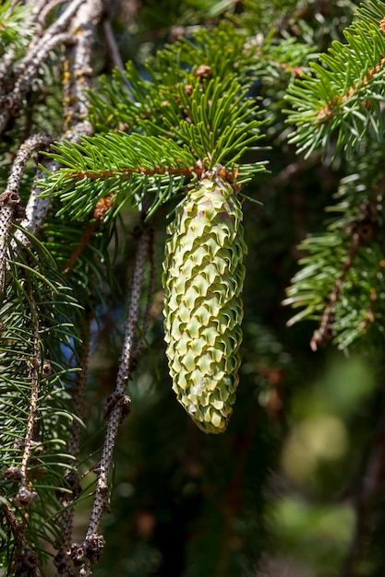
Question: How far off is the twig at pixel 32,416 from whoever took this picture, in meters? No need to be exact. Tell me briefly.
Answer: Approximately 0.44 m.

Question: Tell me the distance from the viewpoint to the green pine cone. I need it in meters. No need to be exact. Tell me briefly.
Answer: Somewhere near 0.46 m.

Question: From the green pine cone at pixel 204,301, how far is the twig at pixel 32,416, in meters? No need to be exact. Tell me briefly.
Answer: 0.09 m

